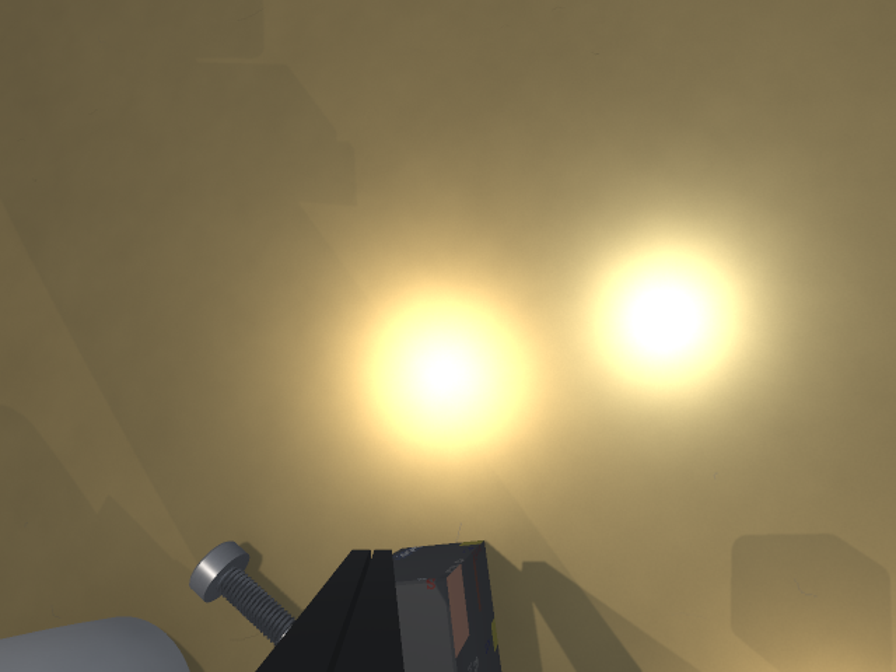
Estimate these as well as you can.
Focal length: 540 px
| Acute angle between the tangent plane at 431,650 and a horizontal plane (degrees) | 0 |
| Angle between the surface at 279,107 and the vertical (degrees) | 90 |
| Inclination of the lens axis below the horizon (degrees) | 72 |
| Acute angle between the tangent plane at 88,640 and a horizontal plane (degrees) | 84 |
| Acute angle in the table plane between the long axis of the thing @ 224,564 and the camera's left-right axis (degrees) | 34 |
